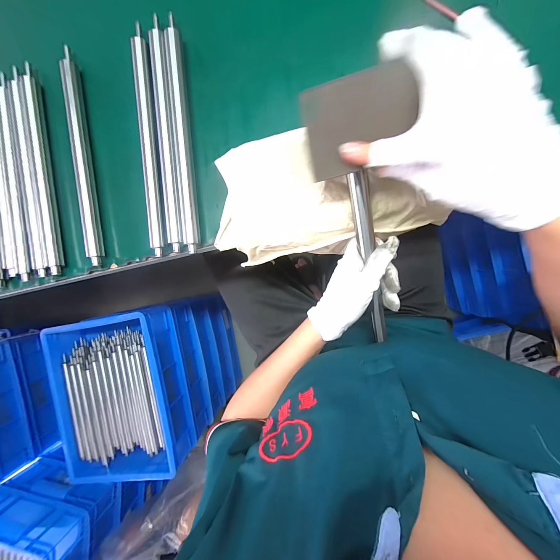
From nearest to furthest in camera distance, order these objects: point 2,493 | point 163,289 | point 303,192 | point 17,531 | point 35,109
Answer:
point 303,192, point 35,109, point 17,531, point 2,493, point 163,289

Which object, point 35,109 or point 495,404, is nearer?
point 495,404

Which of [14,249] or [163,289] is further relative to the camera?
[163,289]

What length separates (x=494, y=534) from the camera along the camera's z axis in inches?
5.15

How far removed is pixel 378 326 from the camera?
1.070ft

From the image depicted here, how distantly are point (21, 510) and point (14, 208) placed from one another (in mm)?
746

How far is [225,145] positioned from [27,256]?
11.75 inches

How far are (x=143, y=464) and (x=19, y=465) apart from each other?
16.86 inches

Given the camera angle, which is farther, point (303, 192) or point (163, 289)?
point (163, 289)

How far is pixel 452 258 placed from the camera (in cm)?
80.4

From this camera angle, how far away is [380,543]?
0.389 feet

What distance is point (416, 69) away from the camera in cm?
16.9

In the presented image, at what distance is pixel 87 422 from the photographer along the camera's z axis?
0.626 m

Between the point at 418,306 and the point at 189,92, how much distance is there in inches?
17.37

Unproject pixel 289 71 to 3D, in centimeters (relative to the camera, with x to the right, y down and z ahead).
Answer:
(1.1, -22.9, 27.0)

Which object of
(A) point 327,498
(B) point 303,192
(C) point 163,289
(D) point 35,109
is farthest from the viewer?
(C) point 163,289

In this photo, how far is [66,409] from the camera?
24.38 inches

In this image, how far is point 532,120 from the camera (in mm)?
168

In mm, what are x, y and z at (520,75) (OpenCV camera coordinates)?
(160, -136, 164)

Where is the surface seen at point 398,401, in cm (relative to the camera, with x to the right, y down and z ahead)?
(9.2, 9.4, 19.0)

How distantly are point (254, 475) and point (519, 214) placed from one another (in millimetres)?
276

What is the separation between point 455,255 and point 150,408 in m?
0.977

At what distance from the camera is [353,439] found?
0.612ft
